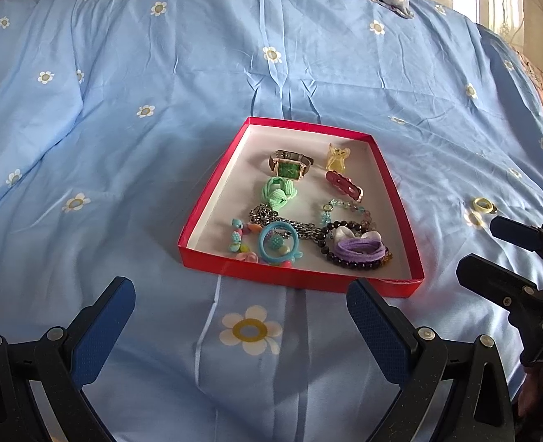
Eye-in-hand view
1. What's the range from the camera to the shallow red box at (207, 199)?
around 253 millimeters
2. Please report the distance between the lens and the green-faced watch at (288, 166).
around 305 millimeters
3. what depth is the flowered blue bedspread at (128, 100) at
around 513 millimeters
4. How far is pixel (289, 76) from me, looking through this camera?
around 513 millimeters
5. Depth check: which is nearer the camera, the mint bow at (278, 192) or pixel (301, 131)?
the mint bow at (278, 192)
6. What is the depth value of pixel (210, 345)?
around 160 millimeters
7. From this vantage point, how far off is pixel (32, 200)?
around 287 millimeters
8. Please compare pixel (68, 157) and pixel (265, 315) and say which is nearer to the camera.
pixel (265, 315)
